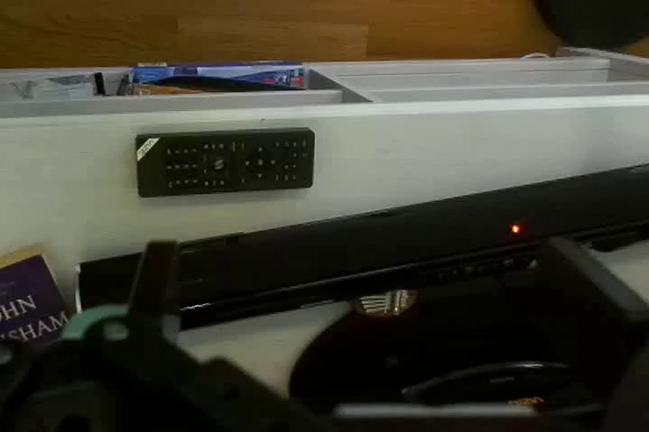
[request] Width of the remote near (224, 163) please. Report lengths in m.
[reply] 0.06 m.
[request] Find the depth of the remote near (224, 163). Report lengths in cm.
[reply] 58 cm.
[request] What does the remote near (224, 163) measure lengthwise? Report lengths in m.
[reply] 0.16 m.
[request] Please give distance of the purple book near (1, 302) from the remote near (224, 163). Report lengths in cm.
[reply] 23 cm.
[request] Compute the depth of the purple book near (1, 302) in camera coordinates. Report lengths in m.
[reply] 0.58 m.
